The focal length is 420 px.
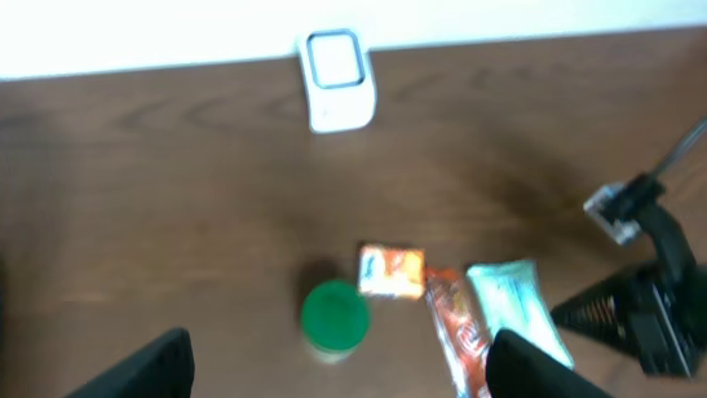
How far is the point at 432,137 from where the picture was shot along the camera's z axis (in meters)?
0.62

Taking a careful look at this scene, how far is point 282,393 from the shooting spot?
43.3 cm

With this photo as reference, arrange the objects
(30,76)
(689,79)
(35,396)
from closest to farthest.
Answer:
(35,396), (30,76), (689,79)

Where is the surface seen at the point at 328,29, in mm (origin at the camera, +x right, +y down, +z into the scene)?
(-34, -233, 577)

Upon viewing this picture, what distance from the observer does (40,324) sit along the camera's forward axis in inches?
16.90

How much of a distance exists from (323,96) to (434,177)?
7.43 inches

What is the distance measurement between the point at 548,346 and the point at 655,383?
5.70 inches

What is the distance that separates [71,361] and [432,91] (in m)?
0.59

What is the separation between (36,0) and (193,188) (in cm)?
28.6

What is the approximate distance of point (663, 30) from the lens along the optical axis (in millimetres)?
839

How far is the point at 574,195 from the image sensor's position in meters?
0.61

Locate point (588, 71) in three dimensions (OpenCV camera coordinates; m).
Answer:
(0.411, -0.223, 0.746)

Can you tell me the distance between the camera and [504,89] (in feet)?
2.27

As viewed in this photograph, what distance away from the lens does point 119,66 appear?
1.955ft

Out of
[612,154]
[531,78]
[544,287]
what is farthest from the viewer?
[531,78]

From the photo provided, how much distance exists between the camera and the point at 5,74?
22.05 inches

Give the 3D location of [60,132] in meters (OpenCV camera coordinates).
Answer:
(-0.392, -0.089, 0.542)

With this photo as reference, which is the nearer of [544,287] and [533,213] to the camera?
[544,287]

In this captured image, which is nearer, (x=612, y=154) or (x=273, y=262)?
(x=273, y=262)

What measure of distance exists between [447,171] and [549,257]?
6.89 inches

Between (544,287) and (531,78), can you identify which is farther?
(531,78)

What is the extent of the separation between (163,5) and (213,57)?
10.5cm

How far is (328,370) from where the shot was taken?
1.479 feet
